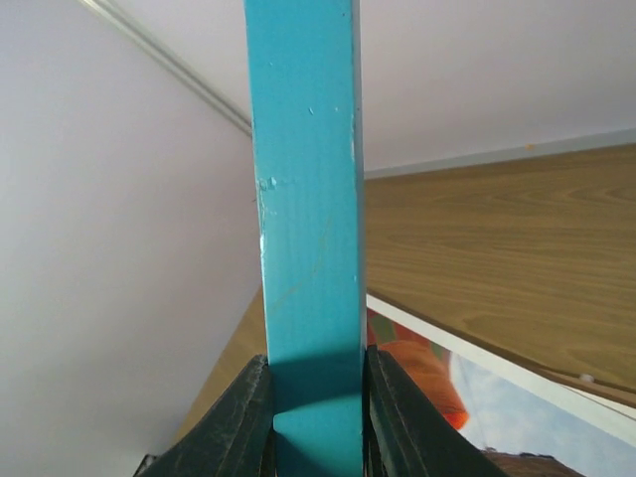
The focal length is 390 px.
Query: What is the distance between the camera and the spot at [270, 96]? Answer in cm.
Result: Roughly 7.1 cm from the viewpoint.
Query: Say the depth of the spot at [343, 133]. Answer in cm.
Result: Approximately 7.1 cm.
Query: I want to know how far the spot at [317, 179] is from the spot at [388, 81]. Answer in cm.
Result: Roughly 52.1 cm.
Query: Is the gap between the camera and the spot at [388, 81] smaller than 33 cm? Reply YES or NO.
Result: NO
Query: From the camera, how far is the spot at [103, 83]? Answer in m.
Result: 0.747 m from the camera.
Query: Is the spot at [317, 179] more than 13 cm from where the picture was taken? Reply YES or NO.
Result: NO
